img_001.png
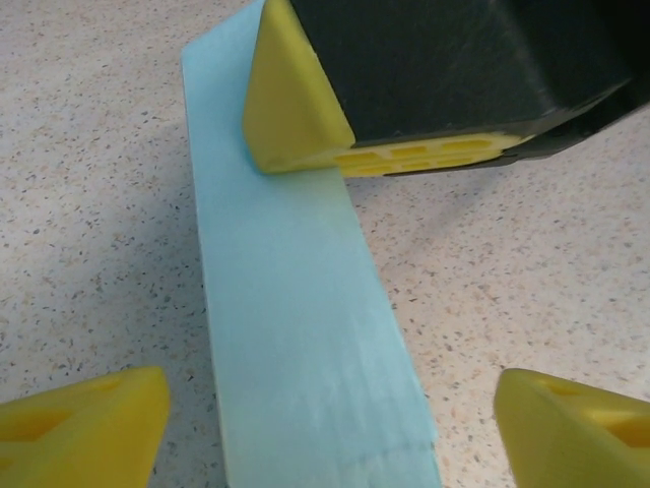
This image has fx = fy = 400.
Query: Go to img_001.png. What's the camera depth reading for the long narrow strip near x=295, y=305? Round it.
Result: 0.08 m from the camera.
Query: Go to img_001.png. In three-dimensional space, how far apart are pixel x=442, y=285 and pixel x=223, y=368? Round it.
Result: The distance is about 0.16 m.
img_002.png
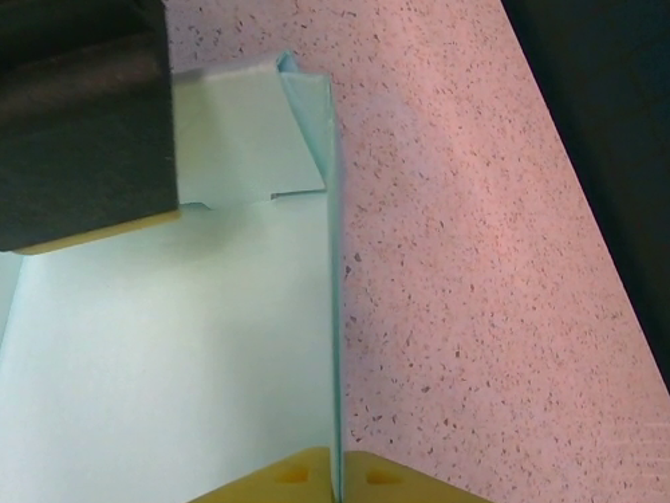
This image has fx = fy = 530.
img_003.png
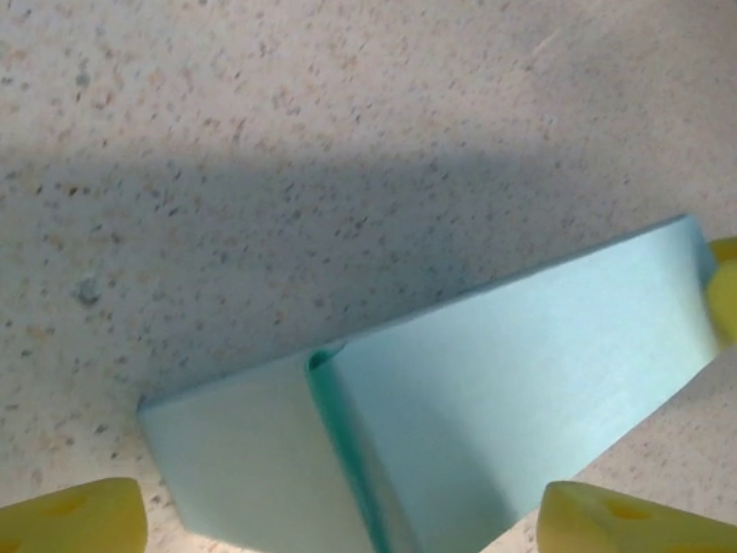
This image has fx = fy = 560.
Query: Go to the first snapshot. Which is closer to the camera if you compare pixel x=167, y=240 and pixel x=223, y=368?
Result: The nearer one is pixel x=223, y=368.
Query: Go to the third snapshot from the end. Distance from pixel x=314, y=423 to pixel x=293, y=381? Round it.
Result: Estimated: 0.01 m.
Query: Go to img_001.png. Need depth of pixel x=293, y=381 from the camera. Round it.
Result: It's roughly 0.08 m from the lens.
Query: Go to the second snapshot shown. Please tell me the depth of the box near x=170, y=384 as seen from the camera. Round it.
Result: Roughly 0.16 m.
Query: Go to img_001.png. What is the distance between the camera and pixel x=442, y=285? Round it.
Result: I'd say 0.22 m.
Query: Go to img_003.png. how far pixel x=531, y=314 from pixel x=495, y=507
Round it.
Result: roughly 0.04 m
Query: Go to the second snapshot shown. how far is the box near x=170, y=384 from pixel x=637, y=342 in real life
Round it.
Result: Best guess: 0.38 m.
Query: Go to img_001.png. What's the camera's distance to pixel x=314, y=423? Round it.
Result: Looks like 0.07 m.
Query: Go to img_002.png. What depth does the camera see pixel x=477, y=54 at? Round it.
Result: The depth is 0.37 m.
